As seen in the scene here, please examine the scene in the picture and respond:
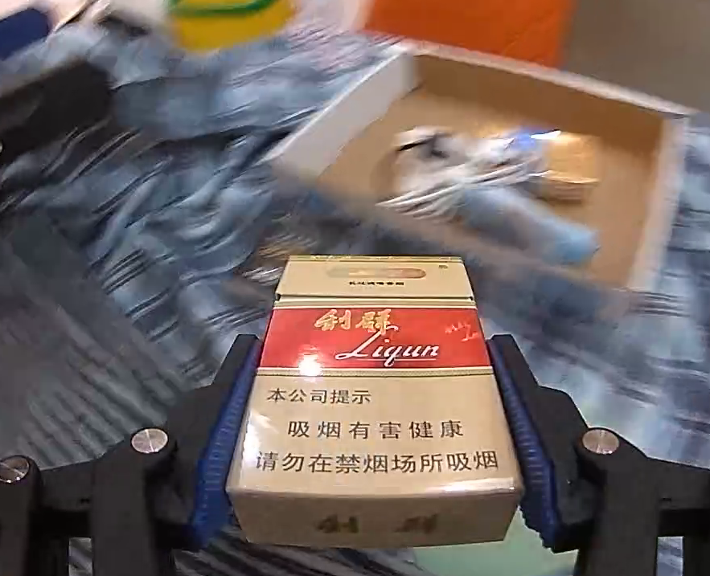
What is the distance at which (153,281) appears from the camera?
12.14 inches

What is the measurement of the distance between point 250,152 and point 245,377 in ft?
0.954

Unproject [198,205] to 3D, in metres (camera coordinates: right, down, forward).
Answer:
(-0.106, -0.054, 0.319)

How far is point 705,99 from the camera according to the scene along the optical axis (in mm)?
838

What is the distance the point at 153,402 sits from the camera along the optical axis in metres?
0.208

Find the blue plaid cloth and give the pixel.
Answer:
(180,190)

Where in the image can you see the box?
[655, 190]

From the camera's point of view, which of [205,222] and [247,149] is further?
[247,149]

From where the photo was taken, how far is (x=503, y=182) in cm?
30.4

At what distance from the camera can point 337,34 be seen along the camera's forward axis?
1.606 feet

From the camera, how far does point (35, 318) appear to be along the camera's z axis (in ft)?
0.817

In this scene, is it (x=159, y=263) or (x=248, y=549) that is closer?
(x=248, y=549)

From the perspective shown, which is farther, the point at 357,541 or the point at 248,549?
the point at 248,549

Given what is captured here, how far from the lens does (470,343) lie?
0.117 m

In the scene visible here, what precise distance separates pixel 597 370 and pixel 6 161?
0.257 metres

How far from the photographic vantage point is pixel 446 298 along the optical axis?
13.1cm

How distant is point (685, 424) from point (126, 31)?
673 mm

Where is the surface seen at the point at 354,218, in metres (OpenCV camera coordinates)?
(-0.001, -0.042, 0.303)

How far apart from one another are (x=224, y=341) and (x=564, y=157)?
251 mm
